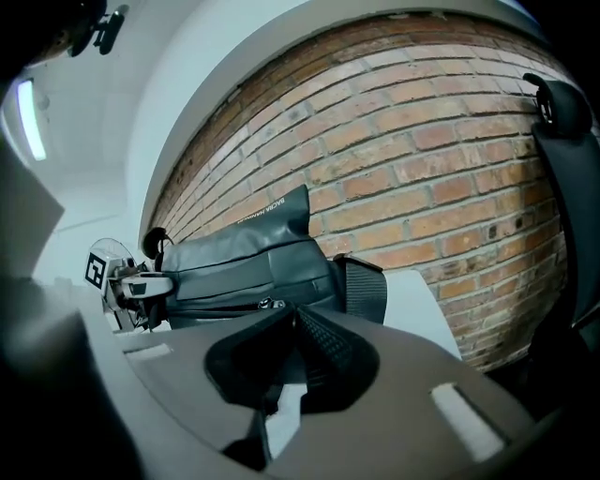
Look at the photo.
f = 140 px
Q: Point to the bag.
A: (233,259)
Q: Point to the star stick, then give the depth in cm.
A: I'd need a view that shows the star stick, and this one doesn't.
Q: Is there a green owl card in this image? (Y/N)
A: N.
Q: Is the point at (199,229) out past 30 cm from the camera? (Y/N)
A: Y.
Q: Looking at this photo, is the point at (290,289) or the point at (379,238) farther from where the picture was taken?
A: The point at (379,238) is farther.
